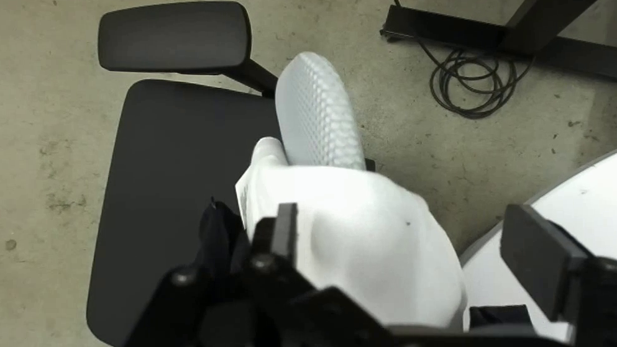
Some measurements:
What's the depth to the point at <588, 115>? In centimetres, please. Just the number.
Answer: 112.4
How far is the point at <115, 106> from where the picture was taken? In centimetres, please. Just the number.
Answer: 133.6
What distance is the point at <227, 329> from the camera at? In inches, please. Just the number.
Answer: 4.4
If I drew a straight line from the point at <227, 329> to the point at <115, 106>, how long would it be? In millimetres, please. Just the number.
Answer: 1359
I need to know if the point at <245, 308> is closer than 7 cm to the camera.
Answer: No.
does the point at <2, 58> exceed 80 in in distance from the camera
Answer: No.
